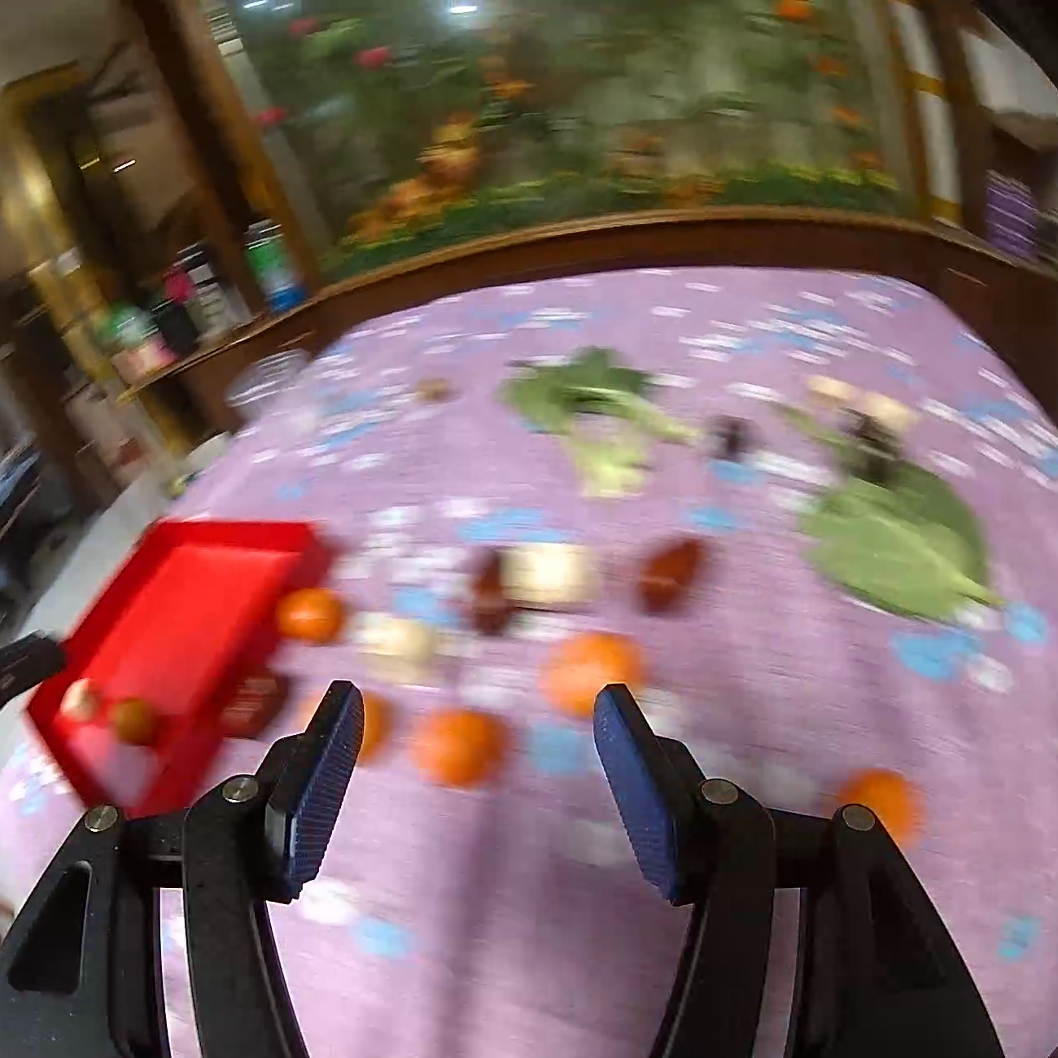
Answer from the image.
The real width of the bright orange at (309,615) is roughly 2.9 cm.
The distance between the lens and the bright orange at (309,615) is 25.6 cm.
